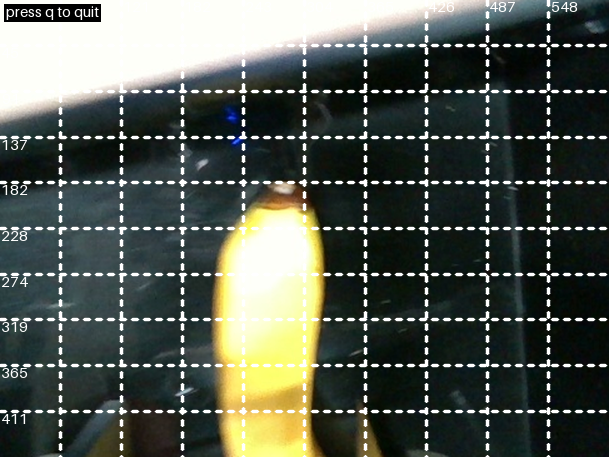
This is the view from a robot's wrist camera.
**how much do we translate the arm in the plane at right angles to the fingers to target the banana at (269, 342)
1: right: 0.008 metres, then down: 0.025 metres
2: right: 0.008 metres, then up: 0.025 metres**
2

